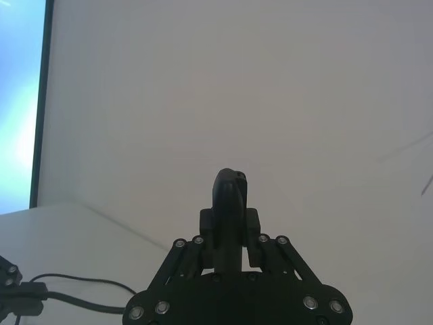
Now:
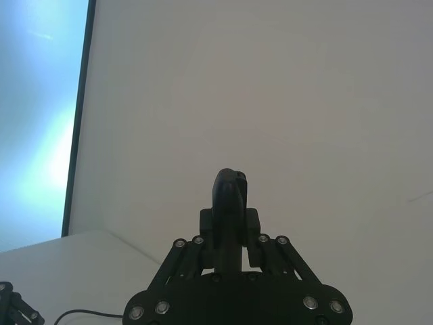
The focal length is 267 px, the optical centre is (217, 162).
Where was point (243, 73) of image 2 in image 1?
[218, 27]
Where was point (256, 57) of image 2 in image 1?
[231, 10]
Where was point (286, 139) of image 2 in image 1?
[262, 95]
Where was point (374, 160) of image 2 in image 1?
[347, 110]
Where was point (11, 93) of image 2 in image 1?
out of view
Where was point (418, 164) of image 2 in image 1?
[388, 113]
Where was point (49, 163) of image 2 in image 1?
[10, 132]
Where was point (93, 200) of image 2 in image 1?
[62, 170]
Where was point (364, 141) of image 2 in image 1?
[338, 92]
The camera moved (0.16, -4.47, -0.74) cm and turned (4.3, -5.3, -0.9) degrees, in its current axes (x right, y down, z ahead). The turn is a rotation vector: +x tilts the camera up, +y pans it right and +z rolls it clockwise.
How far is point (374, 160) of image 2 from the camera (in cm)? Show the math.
Same point in image 1: (347, 110)
Lens distortion: small
Corrected for the turn = (347, 110) rotated by (-4.3, 5.3, 0.9) degrees = (378, 131)
Disparity in y = 131 - 160 = -29 px
Pixels from centre = 131 - 162 = -31 px
Depth = (focal length × move down - pixels from centre × move ahead) / disparity = (267 × (-4.47) - (-31) × (-0.74)) / (-29) = (-1193.49 - 22.94) / (-29) = -1216.43 / (-29) = 41.9 cm
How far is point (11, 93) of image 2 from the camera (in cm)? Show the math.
Same point in image 1: out of view, so can't triangulate
Depth ≈ 96.9 cm
